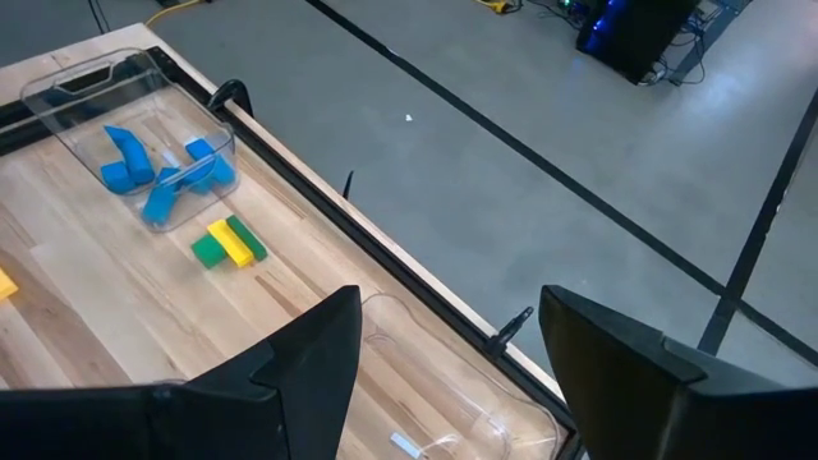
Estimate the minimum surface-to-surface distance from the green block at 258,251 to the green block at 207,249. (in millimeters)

27 mm

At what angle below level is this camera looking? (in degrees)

57 degrees

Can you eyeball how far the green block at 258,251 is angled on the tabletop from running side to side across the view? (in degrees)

46 degrees

